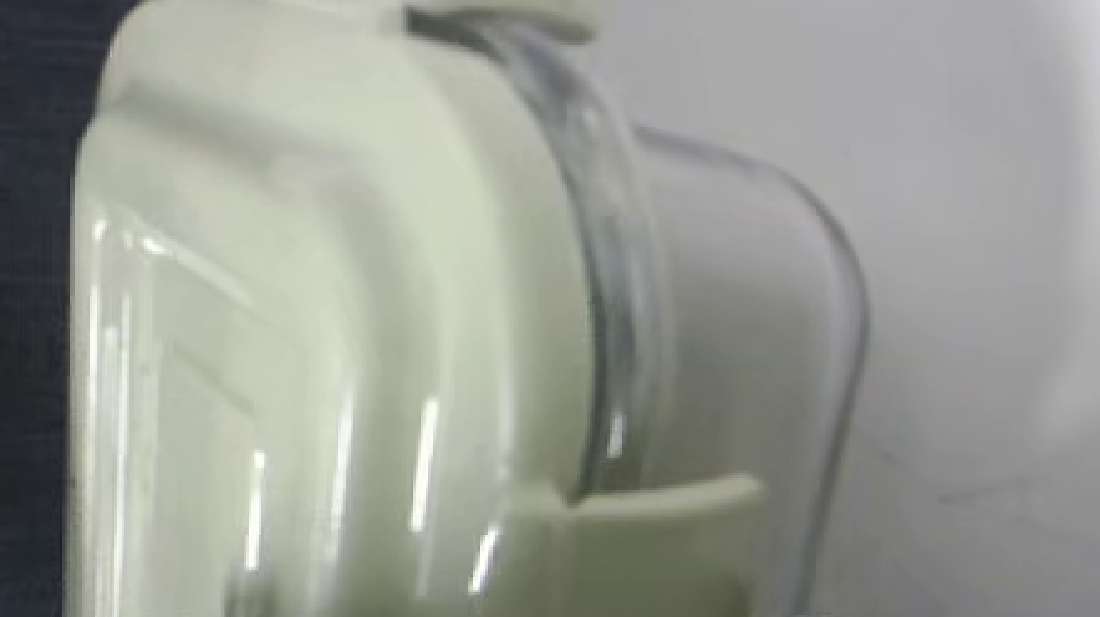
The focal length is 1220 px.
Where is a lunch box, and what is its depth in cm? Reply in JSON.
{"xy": [342, 396], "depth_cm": 10.1}
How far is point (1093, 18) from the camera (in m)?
0.109
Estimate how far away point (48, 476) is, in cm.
19.6
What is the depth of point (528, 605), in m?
0.096
